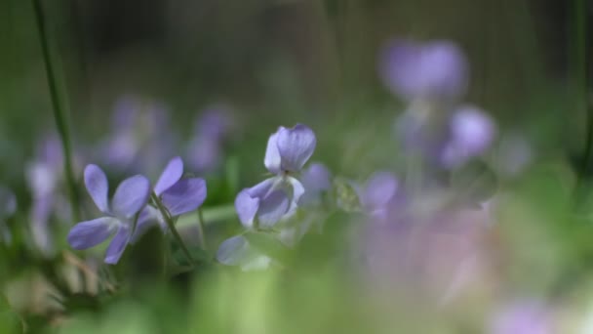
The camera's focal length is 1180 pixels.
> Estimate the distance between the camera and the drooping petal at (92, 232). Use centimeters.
I'd estimate 26.7 centimeters.
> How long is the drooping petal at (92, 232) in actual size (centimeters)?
Roughly 1.2 centimeters at its longest.
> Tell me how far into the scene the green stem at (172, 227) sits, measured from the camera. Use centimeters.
That's 26.1 centimeters.
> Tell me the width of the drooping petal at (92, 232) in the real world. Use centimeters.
Just about 0.6 centimeters.
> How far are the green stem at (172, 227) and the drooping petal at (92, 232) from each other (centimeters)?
2.0 centimeters or so.
